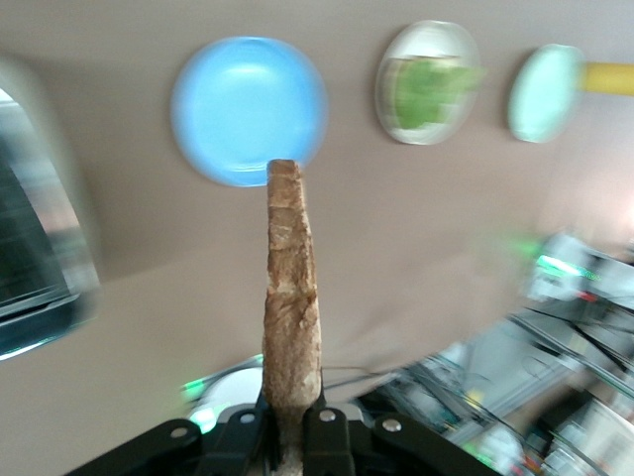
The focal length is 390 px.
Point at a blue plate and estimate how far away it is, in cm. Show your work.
Pixel: (250, 104)
Edges: (171, 111), (326, 111)
Span in the image = 326 − 171 = 155 px
Physical span ≈ 23.0 cm
Depth = focal length × physical span / span in the image = 390 × 23.0 / 155 = 57.9 cm
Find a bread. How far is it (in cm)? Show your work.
Pixel: (291, 387)
Edges: (264, 317), (318, 317)
Span in the image = 318 − 264 = 54 px
Physical span ≈ 1.7 cm
Depth = focal length × physical span / span in the image = 390 × 1.7 / 54 = 12.3 cm
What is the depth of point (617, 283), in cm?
102.6
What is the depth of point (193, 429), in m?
0.111
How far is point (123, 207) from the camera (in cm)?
50.9
